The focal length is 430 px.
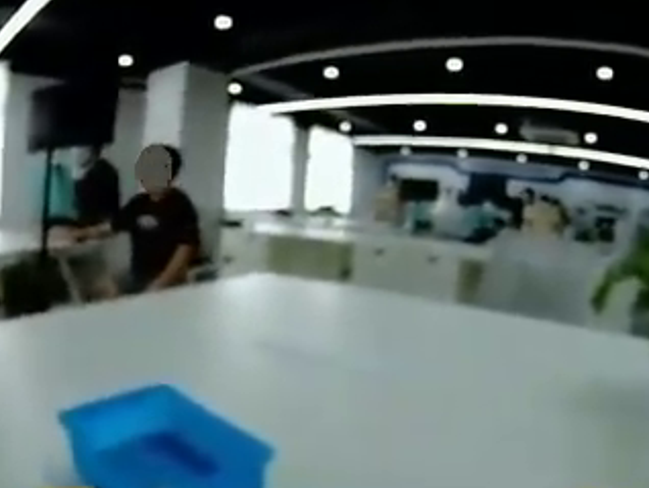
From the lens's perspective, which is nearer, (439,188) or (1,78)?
(1,78)

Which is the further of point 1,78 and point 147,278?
point 1,78

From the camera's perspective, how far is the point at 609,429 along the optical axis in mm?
427

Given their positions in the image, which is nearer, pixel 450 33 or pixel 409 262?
pixel 409 262

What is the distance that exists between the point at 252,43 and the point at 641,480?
4242 mm

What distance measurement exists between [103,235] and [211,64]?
2.472 metres

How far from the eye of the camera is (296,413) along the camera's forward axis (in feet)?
1.558

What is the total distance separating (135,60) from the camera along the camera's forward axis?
3.914m

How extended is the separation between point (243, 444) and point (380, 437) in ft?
0.566

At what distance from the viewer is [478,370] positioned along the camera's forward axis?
0.640m

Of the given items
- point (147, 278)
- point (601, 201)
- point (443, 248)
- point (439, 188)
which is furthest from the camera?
point (439, 188)

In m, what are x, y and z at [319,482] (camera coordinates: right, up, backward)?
(-0.004, -0.212, -0.342)

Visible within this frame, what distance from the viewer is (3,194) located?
3.249 m

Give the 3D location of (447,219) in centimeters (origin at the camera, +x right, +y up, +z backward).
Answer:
(157.9, 33.3, -538.5)

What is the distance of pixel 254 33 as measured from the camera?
3.615 metres

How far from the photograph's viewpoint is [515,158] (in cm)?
495.2

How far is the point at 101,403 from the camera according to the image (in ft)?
1.138

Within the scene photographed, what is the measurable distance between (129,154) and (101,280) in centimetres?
252.0

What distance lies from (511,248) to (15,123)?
424.3 cm

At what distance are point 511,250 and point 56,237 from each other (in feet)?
7.404

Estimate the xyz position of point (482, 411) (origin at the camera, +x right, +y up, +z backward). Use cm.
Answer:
(20.4, -21.0, -49.5)

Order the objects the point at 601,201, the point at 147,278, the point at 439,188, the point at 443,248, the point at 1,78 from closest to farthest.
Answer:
the point at 147,278 < the point at 443,248 < the point at 1,78 < the point at 601,201 < the point at 439,188

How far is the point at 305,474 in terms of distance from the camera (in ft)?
1.158
